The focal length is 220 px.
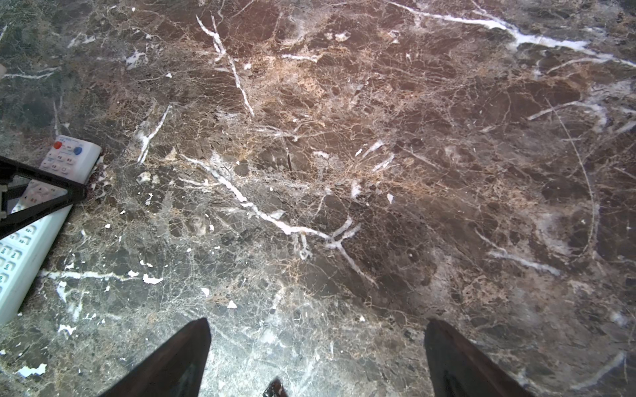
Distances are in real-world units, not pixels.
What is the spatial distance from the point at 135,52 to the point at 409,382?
447 millimetres

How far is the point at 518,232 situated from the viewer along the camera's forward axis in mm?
176

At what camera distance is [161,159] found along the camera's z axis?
9.56 inches

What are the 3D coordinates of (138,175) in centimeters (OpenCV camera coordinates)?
(-19.5, -2.3, 24.1)

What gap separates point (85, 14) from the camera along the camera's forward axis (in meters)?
0.327

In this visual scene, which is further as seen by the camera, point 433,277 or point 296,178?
point 296,178

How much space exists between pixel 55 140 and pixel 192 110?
0.184 meters

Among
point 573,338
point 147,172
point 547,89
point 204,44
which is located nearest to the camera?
point 573,338

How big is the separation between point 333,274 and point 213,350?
118mm

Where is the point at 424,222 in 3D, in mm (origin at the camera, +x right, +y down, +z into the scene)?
(89, 19, 188)

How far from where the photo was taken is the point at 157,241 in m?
0.218

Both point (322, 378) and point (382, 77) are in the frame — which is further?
point (382, 77)

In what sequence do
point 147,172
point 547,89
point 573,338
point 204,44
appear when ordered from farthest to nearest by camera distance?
point 204,44, point 147,172, point 547,89, point 573,338

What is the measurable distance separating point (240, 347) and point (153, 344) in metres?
0.082

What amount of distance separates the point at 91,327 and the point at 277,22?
0.356 m

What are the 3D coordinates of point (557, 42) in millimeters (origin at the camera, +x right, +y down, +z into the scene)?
(220, -135, 214)

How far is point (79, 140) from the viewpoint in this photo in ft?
0.830

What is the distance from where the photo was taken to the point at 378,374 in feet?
0.537

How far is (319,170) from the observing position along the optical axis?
213mm

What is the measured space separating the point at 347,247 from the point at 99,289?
0.245 m

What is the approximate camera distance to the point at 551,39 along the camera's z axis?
215 millimetres

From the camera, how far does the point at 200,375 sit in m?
0.084
